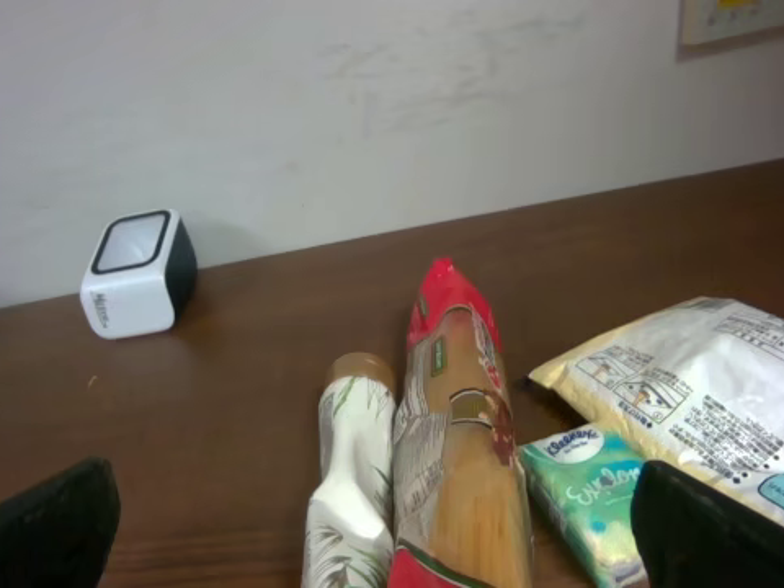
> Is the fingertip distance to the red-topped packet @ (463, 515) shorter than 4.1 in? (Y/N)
N
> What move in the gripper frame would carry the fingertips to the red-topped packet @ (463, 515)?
1.4 in right, then 4.0 in down, then 3.4 in forward
